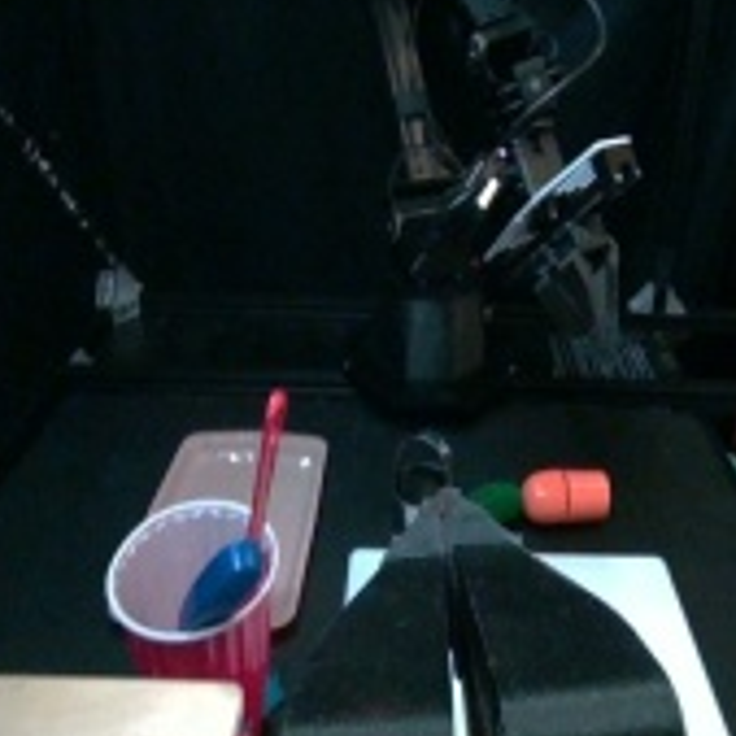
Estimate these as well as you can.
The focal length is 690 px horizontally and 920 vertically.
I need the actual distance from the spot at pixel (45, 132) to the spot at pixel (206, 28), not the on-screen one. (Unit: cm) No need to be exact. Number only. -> 22
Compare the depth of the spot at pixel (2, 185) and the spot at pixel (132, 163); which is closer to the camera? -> spot at pixel (2, 185)
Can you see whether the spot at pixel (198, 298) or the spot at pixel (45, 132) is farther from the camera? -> spot at pixel (198, 298)
